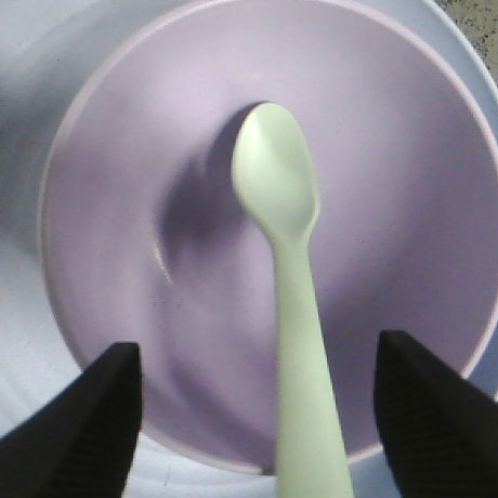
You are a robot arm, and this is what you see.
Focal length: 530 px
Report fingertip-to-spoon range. Approx. 8.5 centimeters.
